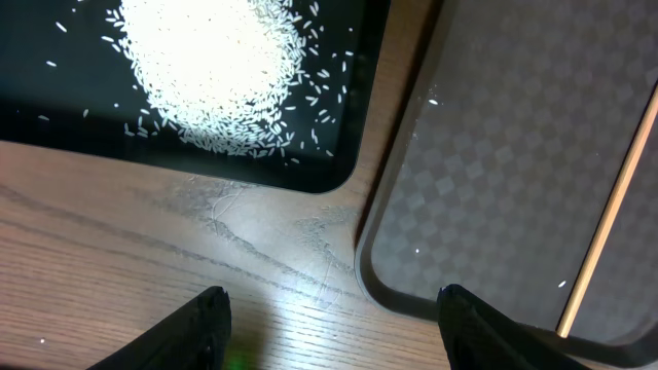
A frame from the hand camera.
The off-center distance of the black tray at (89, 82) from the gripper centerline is 16 cm to the left.
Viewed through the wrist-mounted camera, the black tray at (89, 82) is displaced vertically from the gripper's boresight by 4 cm up.
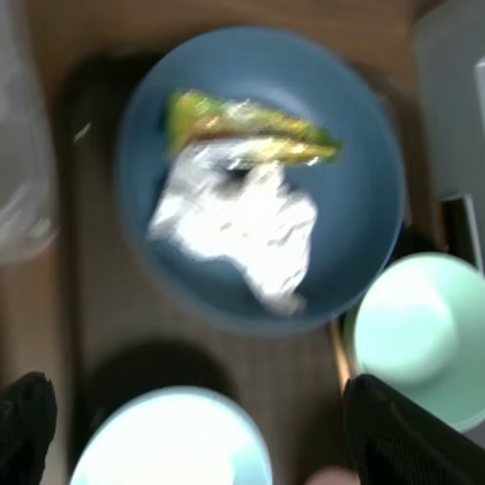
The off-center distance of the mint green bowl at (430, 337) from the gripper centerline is 18 cm to the right.
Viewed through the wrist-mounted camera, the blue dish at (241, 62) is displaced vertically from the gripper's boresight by 5 cm up.
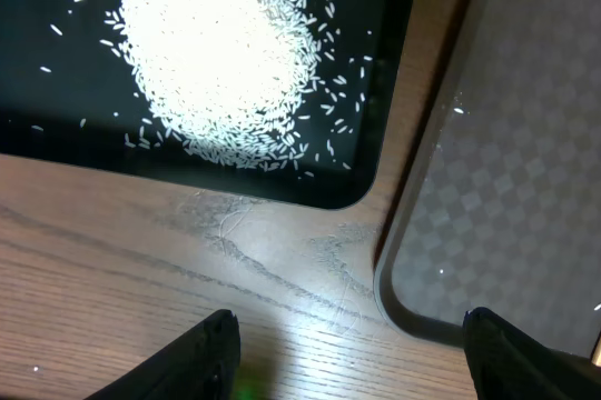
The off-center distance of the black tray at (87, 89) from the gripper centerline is 16 cm to the left.
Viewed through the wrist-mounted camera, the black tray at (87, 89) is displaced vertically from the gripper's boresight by 4 cm up.
